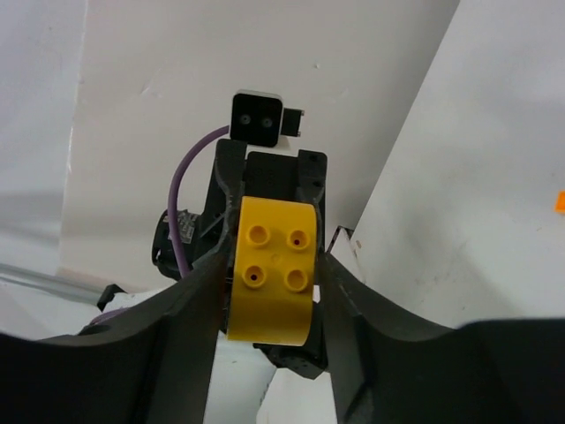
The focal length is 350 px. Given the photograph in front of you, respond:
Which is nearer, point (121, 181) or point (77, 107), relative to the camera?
point (77, 107)

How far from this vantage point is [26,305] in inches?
29.34

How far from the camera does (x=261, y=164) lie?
267 mm

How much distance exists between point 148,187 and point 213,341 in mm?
609

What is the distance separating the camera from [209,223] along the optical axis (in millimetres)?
235

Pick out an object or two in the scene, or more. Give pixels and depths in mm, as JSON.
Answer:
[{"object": "yellow brick", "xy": [270, 287], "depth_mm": 140}]

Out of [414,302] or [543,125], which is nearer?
[543,125]

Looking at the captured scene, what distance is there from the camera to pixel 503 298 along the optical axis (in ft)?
0.933

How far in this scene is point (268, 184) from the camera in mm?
260

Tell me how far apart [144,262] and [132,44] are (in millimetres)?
422

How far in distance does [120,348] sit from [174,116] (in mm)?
627

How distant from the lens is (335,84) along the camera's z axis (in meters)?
0.622

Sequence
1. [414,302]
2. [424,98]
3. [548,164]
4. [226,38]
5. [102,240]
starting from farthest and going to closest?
1. [102,240]
2. [226,38]
3. [424,98]
4. [414,302]
5. [548,164]

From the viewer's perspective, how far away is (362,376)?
6.8cm

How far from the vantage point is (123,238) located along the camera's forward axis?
715 mm

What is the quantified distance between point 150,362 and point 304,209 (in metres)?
0.097

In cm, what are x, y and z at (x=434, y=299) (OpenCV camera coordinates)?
(16.1, 9.1, 37.2)

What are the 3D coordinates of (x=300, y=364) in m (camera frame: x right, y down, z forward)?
(0.020, 0.179, 0.415)
